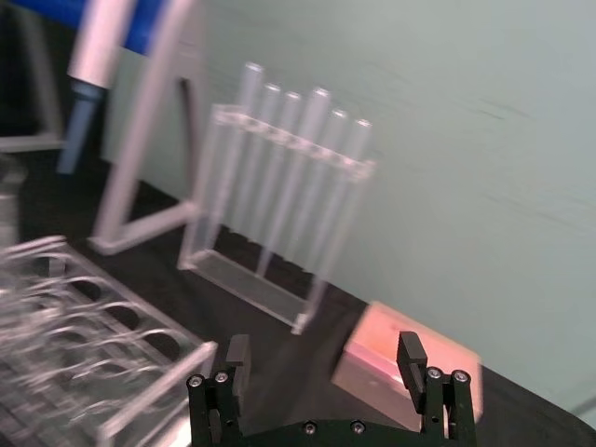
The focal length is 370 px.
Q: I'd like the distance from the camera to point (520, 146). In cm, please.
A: Depth: 57.8 centimeters.
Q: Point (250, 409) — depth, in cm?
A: About 29.2 centimeters.
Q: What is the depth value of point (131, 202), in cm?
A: Around 53.4 centimeters.
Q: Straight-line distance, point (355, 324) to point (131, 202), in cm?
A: Around 36.1 centimeters, point to point.
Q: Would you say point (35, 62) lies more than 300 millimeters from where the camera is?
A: Yes.
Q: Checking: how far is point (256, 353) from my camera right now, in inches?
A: Close to 13.4 inches.
